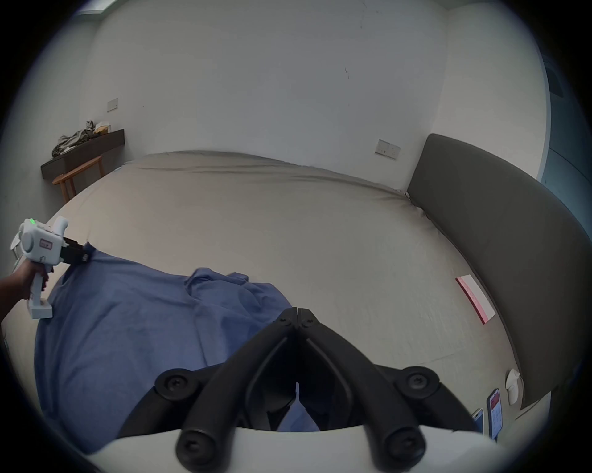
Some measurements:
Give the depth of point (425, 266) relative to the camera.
47.1 centimeters

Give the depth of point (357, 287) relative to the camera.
36.4 centimeters

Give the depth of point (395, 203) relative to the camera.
88.6 centimeters

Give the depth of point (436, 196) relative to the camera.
79.9 centimeters

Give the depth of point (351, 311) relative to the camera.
31.1 centimeters

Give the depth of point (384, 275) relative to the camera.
40.8 centimeters

